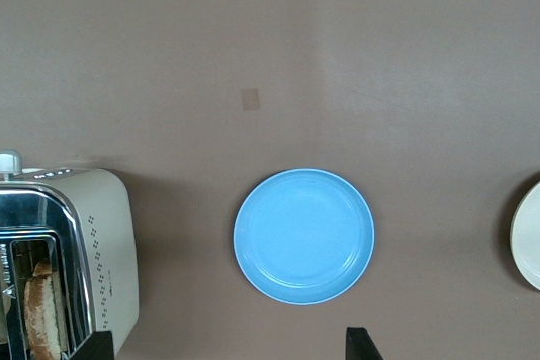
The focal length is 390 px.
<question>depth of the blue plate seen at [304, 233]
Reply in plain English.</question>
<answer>The camera sees the blue plate seen at [304, 233] at a depth of 56.6 cm.</answer>
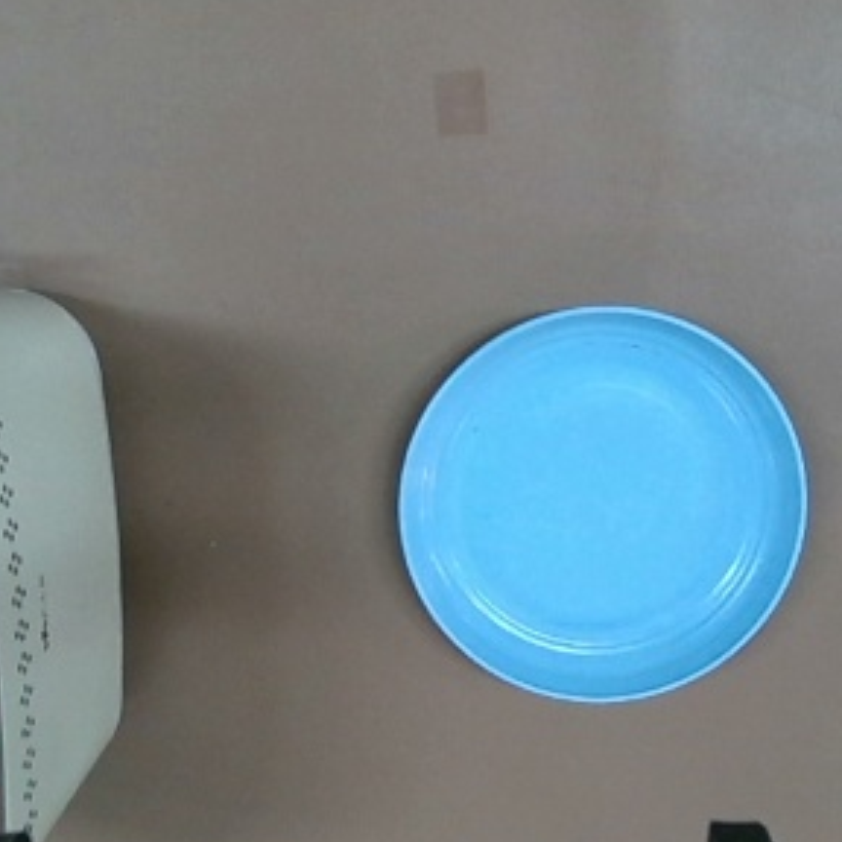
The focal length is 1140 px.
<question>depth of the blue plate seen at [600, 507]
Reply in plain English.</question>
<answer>The camera sees the blue plate seen at [600, 507] at a depth of 56.7 cm.</answer>
